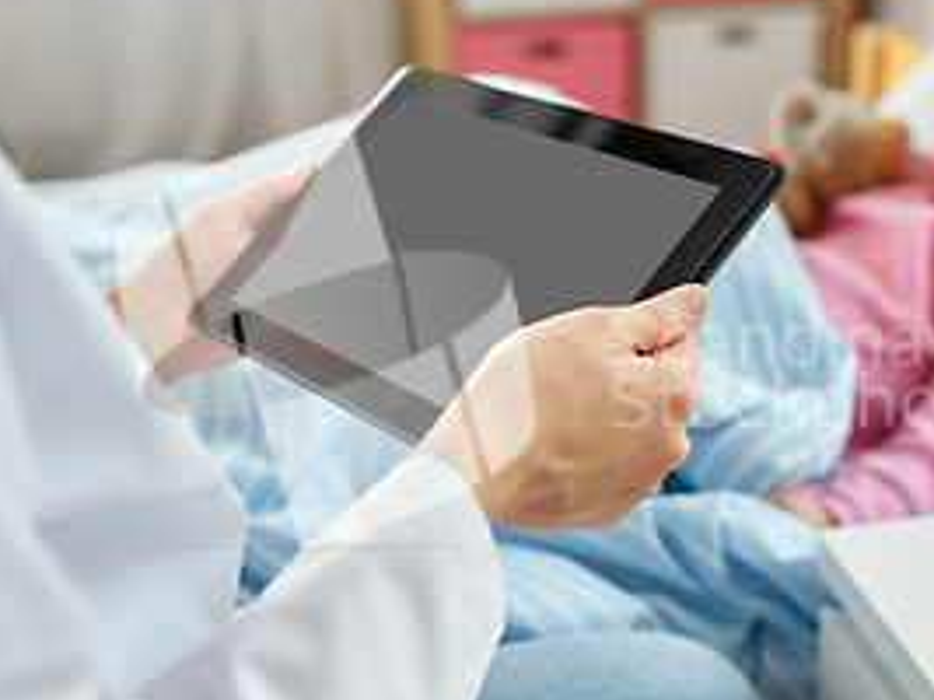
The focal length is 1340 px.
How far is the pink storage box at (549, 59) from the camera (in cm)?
233.6
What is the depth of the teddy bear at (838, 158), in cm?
129.4
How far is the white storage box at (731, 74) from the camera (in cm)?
237.5
